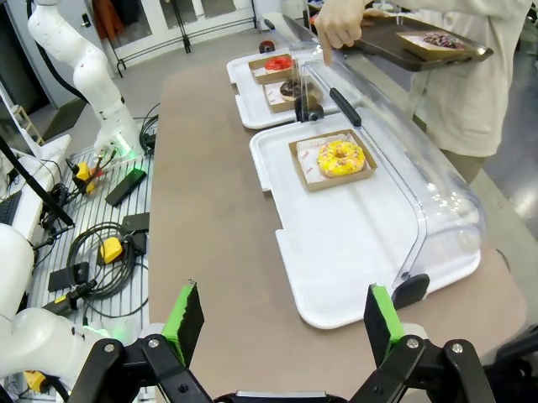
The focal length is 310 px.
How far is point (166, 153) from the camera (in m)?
0.74
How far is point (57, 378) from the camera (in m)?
0.39
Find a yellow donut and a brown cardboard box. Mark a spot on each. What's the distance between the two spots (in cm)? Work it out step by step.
Yellow donut: at (340, 157), depth ≈ 58.1 cm
Brown cardboard box: at (366, 172), depth ≈ 55.7 cm
Offset in the image plane ≈ 5.5 cm
Depth offset = 58.1 - 55.7 = 2.4 cm
Distance = √(offset in the image plane² + depth offset²) = √(5.5² + 2.4²) = 6.0 cm
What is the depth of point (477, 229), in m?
0.32
